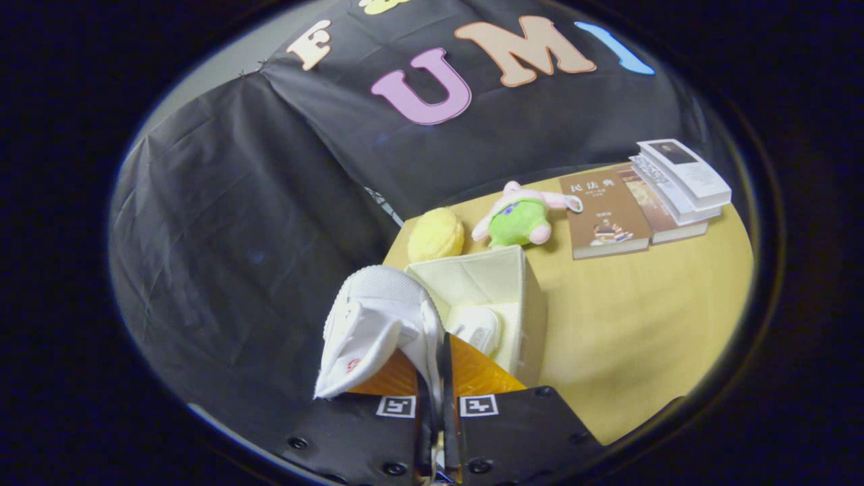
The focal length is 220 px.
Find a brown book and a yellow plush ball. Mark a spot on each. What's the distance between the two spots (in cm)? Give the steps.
Brown book: pixel (603, 212), depth ≈ 36.6 cm
Yellow plush ball: pixel (435, 234), depth ≈ 57.1 cm
Offset across the image ≈ 35.8 cm
Depth offset = 57.1 - 36.6 = 20.5 cm
Distance = sqrt(offset across the image^2 + depth offset^2) = sqrt(35.8^2 + 20.5^2) = 41.3 cm
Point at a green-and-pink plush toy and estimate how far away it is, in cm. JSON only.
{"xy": [520, 219], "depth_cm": 41.2}
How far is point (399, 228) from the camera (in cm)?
114.3
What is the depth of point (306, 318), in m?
0.64
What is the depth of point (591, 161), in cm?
60.0
